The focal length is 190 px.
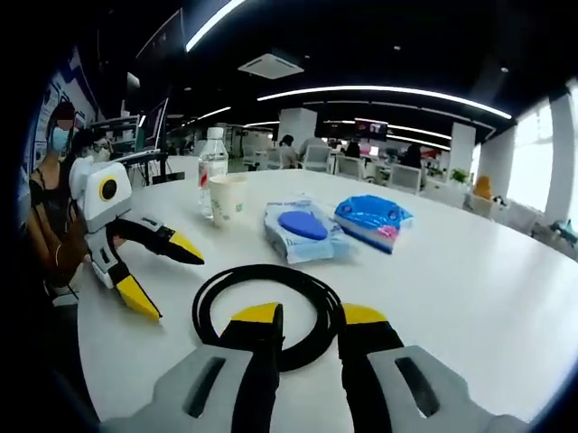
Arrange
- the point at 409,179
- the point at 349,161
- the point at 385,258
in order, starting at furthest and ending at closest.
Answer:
the point at 349,161, the point at 409,179, the point at 385,258

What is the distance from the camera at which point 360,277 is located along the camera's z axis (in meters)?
0.234

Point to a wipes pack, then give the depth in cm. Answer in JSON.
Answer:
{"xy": [302, 230], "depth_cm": 29.1}

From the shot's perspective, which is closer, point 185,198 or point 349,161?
point 185,198

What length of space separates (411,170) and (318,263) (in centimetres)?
249.3

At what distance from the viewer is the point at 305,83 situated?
3.584 meters

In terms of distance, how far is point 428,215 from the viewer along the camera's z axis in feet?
1.812

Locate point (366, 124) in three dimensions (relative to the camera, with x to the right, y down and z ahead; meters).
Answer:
(1.006, -1.651, 2.933)

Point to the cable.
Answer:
(217, 293)

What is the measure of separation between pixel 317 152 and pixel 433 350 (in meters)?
3.133

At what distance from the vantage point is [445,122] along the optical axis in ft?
11.672

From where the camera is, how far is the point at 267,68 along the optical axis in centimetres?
266.8

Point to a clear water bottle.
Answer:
[212,171]

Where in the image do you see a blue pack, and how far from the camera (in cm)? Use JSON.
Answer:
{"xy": [370, 216], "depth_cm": 32.7}

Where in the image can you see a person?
(49, 225)

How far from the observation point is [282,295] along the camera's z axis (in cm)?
19.2

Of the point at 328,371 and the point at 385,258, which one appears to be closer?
the point at 328,371

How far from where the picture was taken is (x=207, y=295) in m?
0.157

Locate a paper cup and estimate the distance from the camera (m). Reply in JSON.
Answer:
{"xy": [227, 198], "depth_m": 0.290}

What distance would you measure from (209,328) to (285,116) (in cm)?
538.3

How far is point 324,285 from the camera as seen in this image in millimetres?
192

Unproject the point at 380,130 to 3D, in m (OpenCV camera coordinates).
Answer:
(1.233, -1.531, 2.853)

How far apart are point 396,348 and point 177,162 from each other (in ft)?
8.108
